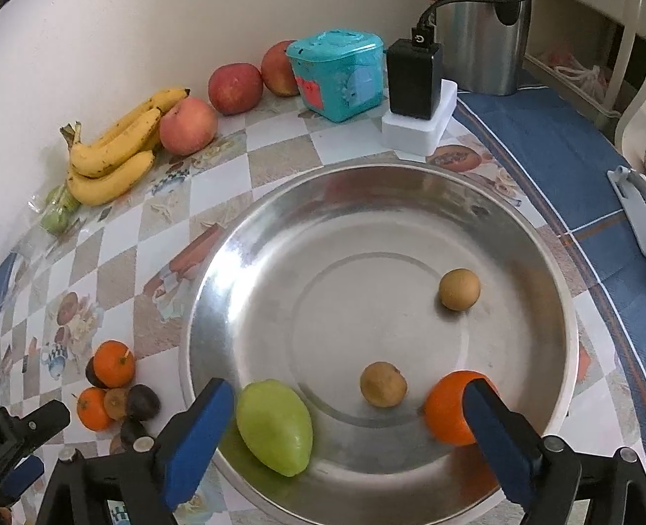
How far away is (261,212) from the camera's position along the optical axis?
20.5cm

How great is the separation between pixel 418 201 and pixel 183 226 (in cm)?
20.5

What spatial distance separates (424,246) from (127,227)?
303mm

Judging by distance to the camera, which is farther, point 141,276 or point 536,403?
point 141,276

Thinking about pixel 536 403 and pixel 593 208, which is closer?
pixel 536 403

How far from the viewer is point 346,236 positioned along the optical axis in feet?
0.704

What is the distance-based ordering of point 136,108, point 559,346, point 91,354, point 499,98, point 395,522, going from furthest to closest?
1. point 136,108
2. point 499,98
3. point 91,354
4. point 559,346
5. point 395,522

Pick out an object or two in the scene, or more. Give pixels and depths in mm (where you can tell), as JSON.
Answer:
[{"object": "green mango", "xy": [275, 427], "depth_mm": 130}, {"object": "teal box", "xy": [340, 74], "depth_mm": 243}, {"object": "steel bowl", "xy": [259, 235], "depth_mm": 208}, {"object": "stand", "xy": [637, 213]}, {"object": "small brown fruit", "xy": [383, 384], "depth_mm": 139}, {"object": "orange", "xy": [451, 408], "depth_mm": 119}]

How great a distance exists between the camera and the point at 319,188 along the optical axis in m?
0.212

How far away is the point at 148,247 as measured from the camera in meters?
0.260

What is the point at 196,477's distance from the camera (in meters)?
0.067

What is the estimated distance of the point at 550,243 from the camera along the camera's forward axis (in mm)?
180

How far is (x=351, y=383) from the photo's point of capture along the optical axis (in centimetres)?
16.5

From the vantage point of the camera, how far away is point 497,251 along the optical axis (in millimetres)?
174

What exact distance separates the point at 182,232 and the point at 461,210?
0.234m

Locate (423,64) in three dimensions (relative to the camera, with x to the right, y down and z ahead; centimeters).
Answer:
(7.0, -15.2, 18.3)

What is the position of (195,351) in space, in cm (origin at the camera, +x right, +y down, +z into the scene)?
(-7.8, 5.1, 16.6)

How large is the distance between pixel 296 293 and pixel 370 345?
61 mm
